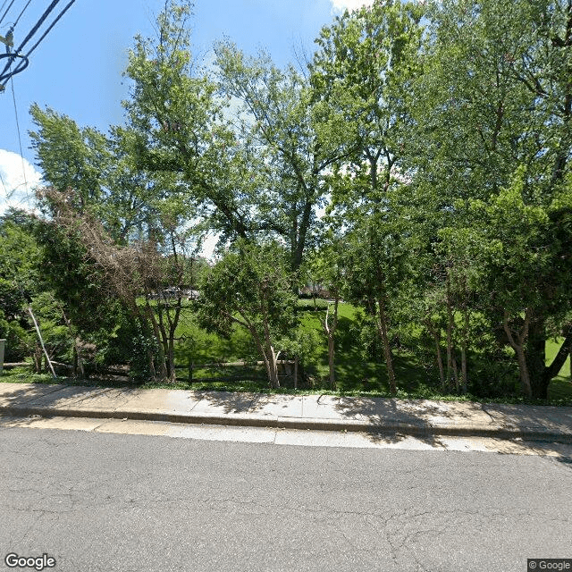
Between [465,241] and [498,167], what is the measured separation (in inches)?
138

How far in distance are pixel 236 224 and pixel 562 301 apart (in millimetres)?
10402

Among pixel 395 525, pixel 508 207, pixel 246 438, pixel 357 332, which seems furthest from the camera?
pixel 357 332

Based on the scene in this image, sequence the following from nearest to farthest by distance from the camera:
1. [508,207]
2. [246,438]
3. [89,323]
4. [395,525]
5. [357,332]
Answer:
[395,525] → [246,438] → [508,207] → [89,323] → [357,332]

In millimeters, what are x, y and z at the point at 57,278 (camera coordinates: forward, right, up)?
(7672, -4873, 162)

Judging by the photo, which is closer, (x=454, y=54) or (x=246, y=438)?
(x=246, y=438)

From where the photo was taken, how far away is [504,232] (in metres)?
6.55

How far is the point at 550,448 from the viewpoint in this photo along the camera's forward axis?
5184 mm

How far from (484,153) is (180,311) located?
8.96m

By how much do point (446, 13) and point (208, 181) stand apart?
350 inches

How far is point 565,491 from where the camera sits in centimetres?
395

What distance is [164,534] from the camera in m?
3.08

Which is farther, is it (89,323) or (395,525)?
(89,323)

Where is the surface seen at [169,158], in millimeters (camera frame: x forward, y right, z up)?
(13891, -4506, 4921)

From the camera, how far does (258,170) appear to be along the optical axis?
13.6 metres

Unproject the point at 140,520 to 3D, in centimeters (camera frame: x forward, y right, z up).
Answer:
(327, -132, -213)

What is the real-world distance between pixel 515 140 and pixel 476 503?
1031 cm

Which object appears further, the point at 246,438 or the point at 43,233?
the point at 43,233

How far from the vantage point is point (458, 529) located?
10.7 ft

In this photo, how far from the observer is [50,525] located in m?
3.16

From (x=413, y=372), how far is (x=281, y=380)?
196 inches

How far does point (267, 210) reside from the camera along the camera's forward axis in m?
13.9

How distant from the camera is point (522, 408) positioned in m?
6.55
